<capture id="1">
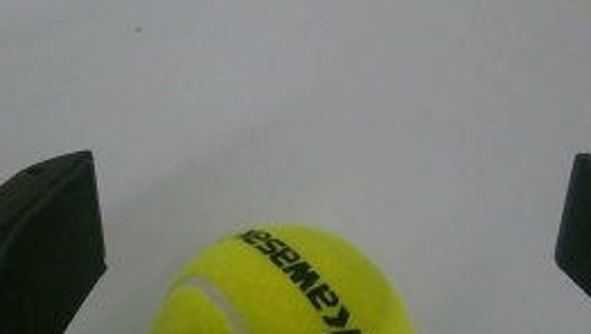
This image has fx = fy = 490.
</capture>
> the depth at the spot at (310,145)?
About 0.195 metres
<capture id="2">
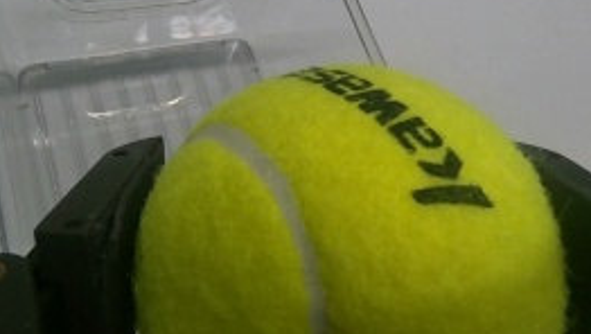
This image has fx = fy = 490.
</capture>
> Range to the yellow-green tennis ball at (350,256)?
About 0.058 metres
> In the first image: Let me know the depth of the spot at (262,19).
About 0.217 metres
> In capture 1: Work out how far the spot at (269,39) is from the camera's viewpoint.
About 0.213 metres
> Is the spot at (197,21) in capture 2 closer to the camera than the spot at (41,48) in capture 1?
No
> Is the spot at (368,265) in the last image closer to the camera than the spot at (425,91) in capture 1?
Yes
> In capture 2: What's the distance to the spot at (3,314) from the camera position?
About 0.059 metres
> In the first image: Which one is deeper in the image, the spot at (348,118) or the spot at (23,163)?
The spot at (348,118)
